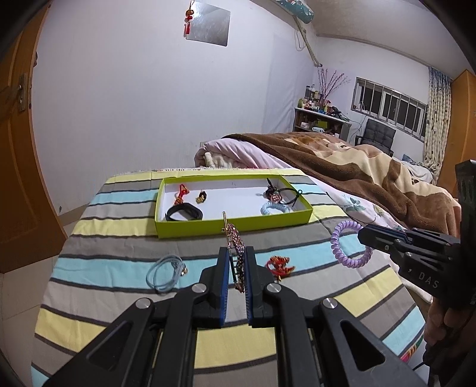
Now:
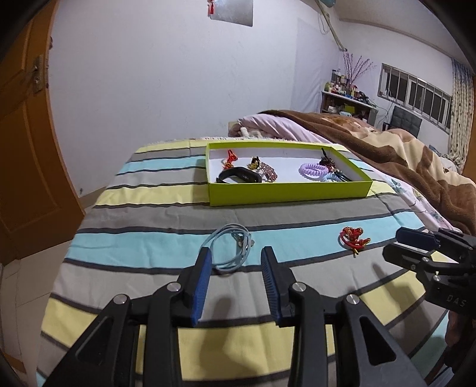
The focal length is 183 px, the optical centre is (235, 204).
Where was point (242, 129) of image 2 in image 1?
[207, 154]
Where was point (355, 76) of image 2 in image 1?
[329, 92]
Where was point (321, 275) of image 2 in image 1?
[241, 298]
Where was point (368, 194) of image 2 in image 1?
[310, 220]
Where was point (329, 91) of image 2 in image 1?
[302, 108]
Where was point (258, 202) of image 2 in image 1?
[197, 235]
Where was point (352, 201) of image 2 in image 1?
[290, 229]
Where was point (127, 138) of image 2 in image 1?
[103, 159]
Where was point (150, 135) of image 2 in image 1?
[124, 155]
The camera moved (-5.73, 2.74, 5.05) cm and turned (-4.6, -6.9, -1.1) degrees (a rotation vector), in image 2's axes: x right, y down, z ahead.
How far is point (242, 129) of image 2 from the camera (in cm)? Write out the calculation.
In image 1: (207, 154)
Lens distortion: too large to triangulate
Depth: about 71.3 cm
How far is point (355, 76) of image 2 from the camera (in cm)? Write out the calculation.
In image 1: (329, 92)
Lens distortion: too large to triangulate
Depth: about 167.5 cm
